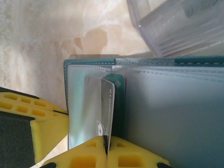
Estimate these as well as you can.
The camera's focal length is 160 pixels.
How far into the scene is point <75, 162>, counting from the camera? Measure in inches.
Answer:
2.7 inches or so.
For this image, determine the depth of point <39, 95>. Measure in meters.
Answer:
Looks like 0.194 meters.
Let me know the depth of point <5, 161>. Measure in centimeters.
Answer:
It's roughly 10.5 centimeters from the lens.
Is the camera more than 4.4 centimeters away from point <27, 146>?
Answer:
Yes.
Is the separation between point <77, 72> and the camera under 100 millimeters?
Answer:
No.
